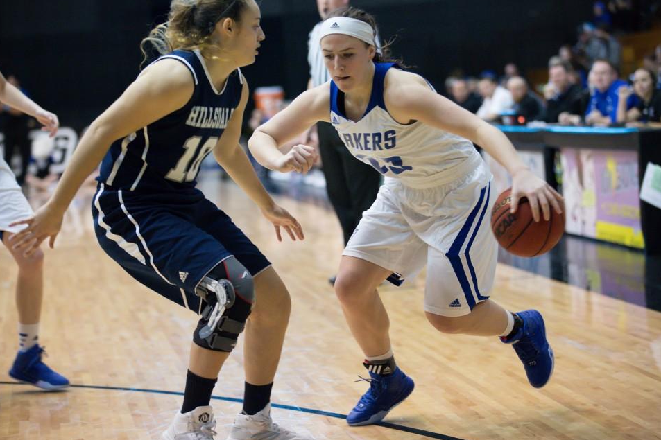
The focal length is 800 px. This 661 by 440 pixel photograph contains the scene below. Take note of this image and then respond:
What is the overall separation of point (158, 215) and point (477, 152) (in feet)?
4.41

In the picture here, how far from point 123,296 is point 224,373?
2.31m

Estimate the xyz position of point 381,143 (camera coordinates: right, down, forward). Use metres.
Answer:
(0.19, -0.29, 2.98)

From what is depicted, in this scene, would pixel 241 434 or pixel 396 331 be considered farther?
pixel 396 331

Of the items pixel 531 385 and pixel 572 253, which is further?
pixel 572 253

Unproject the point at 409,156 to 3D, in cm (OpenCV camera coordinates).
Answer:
(30, -24, 305)

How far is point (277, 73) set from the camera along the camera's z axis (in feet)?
58.1

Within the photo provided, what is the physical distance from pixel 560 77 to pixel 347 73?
730 centimetres

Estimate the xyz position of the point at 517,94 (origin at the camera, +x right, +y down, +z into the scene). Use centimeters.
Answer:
(231, -155, 994)

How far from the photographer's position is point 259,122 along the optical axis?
15.8 meters

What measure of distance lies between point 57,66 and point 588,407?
55.2ft

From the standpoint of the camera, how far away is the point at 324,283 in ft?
19.8

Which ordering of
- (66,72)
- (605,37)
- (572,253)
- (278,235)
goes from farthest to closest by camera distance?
(66,72) > (605,37) > (572,253) > (278,235)

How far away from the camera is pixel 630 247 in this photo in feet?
21.4

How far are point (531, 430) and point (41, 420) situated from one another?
1.99 metres

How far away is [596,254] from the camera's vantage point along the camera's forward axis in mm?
6420

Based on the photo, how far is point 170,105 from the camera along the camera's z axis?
8.44 ft

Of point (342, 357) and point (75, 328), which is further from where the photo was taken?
point (75, 328)

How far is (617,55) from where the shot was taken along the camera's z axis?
12.0 m

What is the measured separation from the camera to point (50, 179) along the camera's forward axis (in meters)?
15.1

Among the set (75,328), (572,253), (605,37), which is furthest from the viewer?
(605,37)

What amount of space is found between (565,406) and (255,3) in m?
1.96

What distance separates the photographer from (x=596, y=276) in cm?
562
